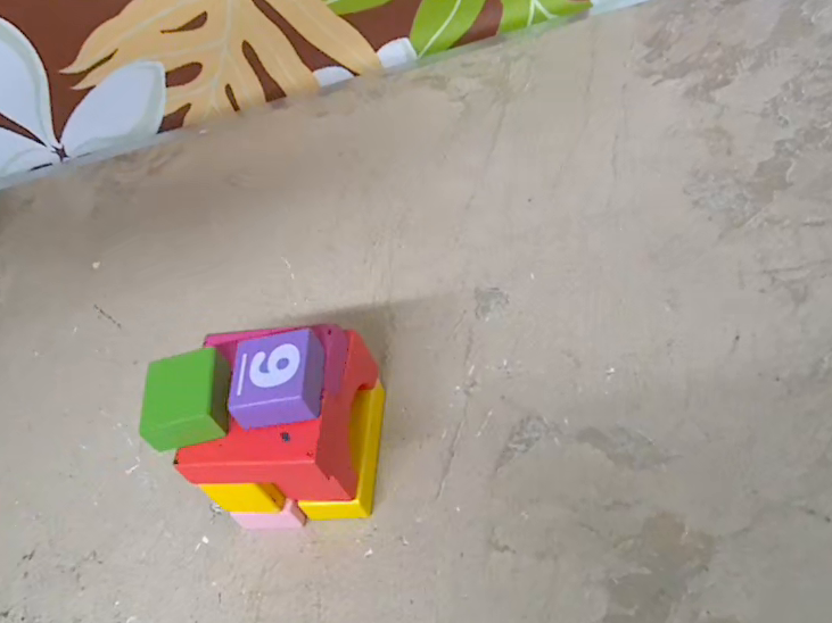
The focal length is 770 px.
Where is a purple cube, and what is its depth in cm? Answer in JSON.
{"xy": [279, 372], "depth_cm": 27.6}
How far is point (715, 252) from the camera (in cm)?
32.8
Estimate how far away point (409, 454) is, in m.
0.33
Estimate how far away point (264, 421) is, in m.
0.28
